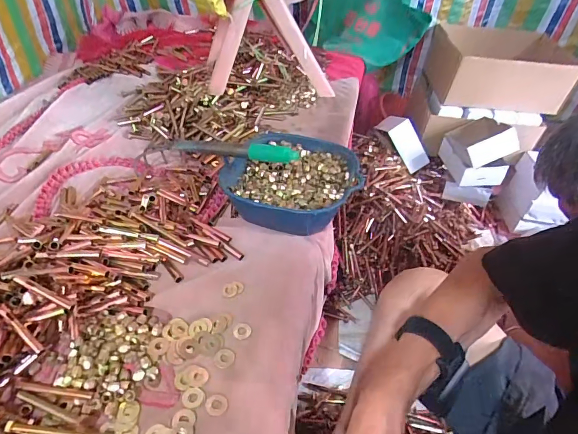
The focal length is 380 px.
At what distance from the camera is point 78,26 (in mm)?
1228

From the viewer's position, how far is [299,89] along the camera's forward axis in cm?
109.4

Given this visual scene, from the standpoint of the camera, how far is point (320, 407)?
33.23 inches

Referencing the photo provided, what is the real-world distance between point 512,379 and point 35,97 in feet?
4.025

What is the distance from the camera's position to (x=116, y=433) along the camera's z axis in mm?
397

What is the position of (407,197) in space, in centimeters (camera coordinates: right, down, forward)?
(35.0, -5.9, 113.6)

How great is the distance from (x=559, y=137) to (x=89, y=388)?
0.843 meters

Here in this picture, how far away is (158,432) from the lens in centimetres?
39.7

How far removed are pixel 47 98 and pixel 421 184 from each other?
3.638 feet

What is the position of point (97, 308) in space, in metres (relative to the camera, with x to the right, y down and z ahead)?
(-0.258, 0.123, 0.500)

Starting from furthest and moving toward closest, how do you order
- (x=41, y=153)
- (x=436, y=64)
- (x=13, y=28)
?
1. (x=436, y=64)
2. (x=13, y=28)
3. (x=41, y=153)

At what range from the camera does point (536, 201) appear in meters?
1.231

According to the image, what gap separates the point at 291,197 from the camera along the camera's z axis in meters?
0.640

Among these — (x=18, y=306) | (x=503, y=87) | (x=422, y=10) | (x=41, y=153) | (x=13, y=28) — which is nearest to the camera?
(x=18, y=306)

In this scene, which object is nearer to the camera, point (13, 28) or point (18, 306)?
point (18, 306)

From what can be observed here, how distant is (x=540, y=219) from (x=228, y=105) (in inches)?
41.85

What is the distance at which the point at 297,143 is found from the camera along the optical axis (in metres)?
0.734

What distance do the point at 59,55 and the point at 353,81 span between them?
0.915 m

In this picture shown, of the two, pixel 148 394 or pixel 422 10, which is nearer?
pixel 148 394

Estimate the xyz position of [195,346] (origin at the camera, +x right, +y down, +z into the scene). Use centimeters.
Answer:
(-11.9, 16.4, 47.5)

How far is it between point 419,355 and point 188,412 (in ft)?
0.839

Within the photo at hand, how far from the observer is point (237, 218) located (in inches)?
25.94

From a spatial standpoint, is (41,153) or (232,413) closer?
(232,413)
